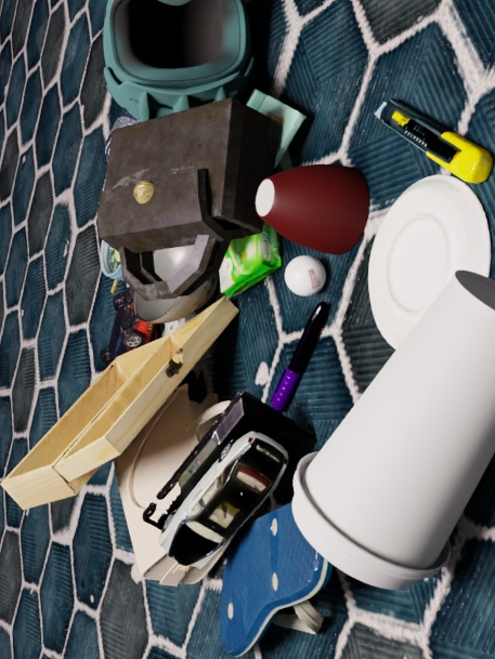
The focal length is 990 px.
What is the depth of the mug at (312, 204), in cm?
96.4
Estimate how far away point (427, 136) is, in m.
0.842
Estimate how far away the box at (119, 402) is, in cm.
115.7
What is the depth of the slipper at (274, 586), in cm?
93.5
